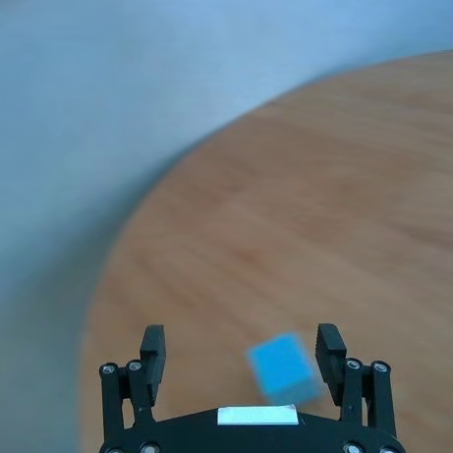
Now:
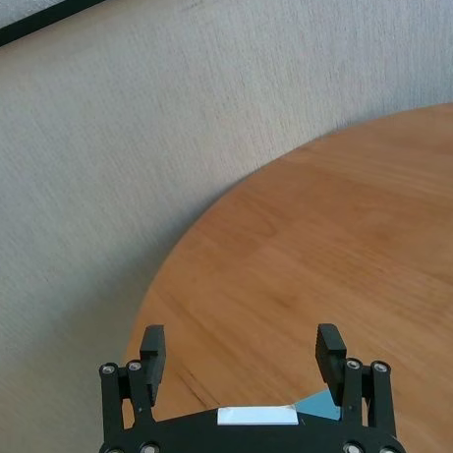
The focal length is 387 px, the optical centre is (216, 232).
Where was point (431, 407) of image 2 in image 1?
[388, 353]
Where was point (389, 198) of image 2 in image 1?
[357, 152]
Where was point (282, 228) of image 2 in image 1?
[248, 183]
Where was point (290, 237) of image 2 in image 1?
[256, 191]
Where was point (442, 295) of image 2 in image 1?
[404, 245]
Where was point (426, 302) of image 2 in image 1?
[389, 253]
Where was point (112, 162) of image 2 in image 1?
[69, 113]
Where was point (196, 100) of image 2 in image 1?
[158, 47]
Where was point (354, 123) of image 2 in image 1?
[325, 76]
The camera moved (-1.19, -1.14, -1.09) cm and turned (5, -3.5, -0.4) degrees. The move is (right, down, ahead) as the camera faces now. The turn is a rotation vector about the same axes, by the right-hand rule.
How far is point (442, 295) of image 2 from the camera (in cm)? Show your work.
In image 1: (404, 245)
Lens distortion: small
Corrected for the turn = (404, 245) rotated by (-5, 3.5, 0.4) degrees = (435, 281)
Disparity in y = 281 - 295 = -14 px
Pixels from centre = 281 - 232 = 49 px
Depth = (focal length · move down - pixels from centre · move ahead) / disparity = (387 · (-1.14) - 49 · (-1.09)) / (-14) = (-441.18 - (-53.41)) / (-14) = -387.77 / (-14) = 27.7 cm
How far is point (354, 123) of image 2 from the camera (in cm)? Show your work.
In image 1: (325, 76)
Lens distortion: small
Corrected for the turn = (325, 76) rotated by (-5, 3.5, 0.4) degrees = (348, 112)
Disparity in y = 112 - 123 = -11 px
Pixels from centre = 112 - 232 = -120 px
Depth = (focal length · move down - pixels from centre · move ahead) / disparity = (387 · (-1.14) - (-120) · (-1.09)) / (-11) = (-441.18 - 130.8) / (-11) = -571.98 / (-11) = 52.0 cm
